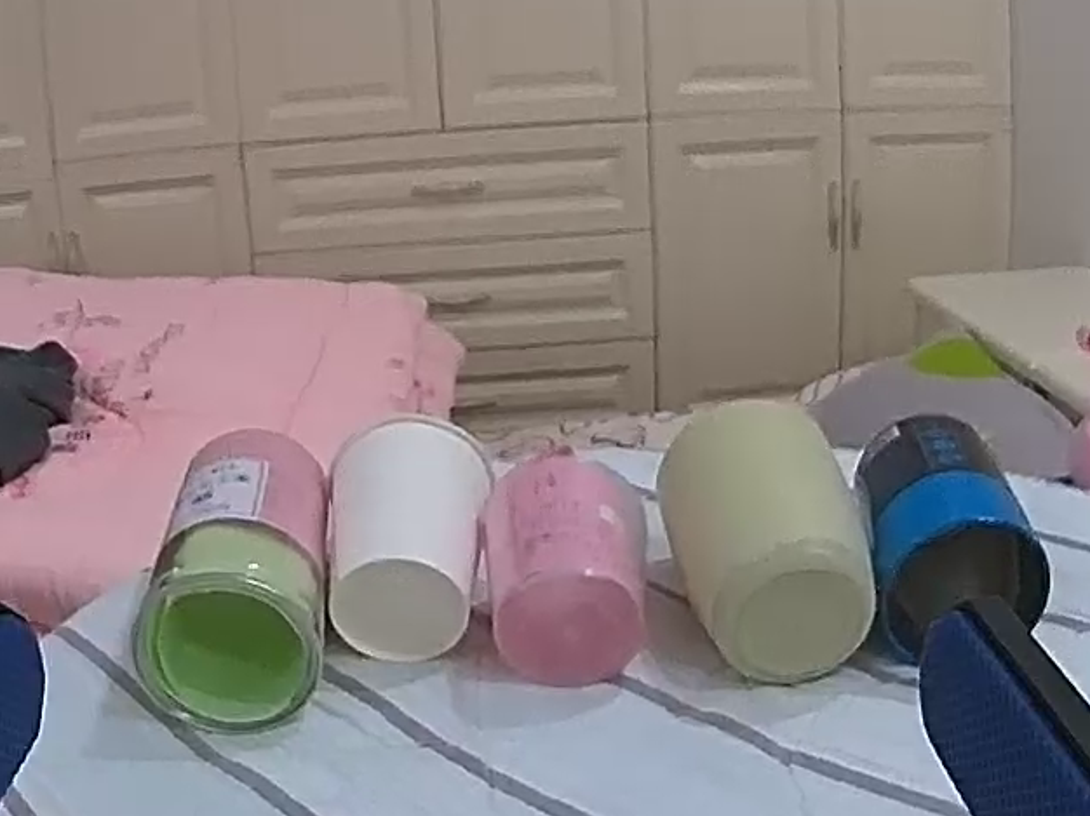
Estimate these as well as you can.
Q1. In terms of width, is the white cup at pixel (415, 475) larger than 9.6 cm?
A1. no

Q2. Is the pink cup at pixel (561, 515) skinnier than 10 cm?
A2. yes

Q3. Please state how far the pink cup at pixel (561, 515) has to travel left/right, up/down and forward/back, in directions relative to the camera, to get to the white cup at pixel (415, 475). Report lengths in centimetres. Roughly is fine.
A3. left 6 / up 1 / forward 4

